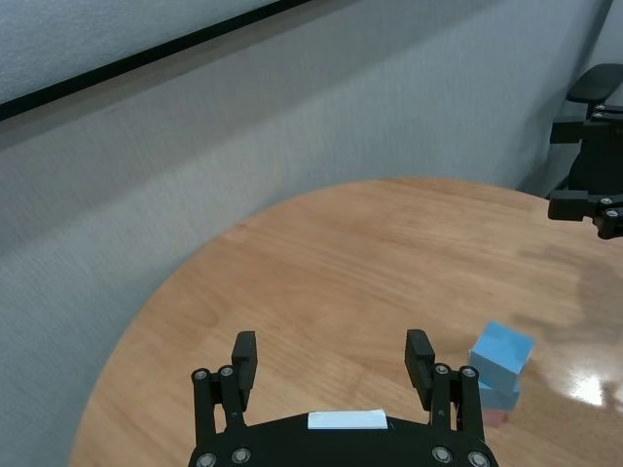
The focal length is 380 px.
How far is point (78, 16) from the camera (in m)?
0.312
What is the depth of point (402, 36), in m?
0.597
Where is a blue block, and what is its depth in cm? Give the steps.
Position in the image: (500, 352)
Edge pixels: (486, 383), (510, 329)
Apparent size = sqrt((510 - 486)^2 + (383 - 329)^2) = 59 px
True size ≈ 4.0 cm
Distance from the camera = focal length * true size / apparent size = 380 * 4.0 / 59 = 25.8 cm
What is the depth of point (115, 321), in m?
0.480
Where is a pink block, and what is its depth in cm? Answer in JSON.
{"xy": [492, 417], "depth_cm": 28.3}
